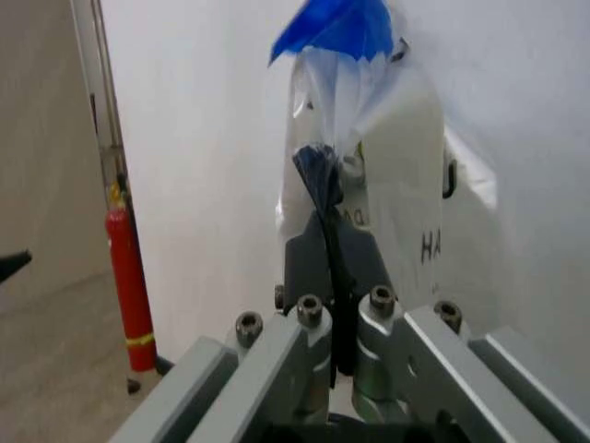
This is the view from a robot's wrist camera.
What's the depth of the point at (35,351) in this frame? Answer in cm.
124.1 cm.
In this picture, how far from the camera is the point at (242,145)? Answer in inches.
24.0 in.
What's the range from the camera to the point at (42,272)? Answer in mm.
1855 mm.
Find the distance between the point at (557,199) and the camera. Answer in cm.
34.0 cm.
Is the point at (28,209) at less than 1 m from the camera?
No.
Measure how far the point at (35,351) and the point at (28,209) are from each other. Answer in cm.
91.1 cm.
